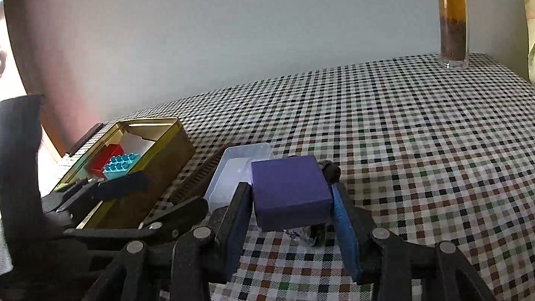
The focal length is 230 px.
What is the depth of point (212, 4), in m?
0.388
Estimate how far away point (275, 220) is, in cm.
9.7
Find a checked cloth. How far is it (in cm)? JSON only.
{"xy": [470, 159], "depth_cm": 17.0}
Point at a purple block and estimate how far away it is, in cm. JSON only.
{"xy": [291, 193], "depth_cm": 10.1}
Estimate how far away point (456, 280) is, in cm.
4.6
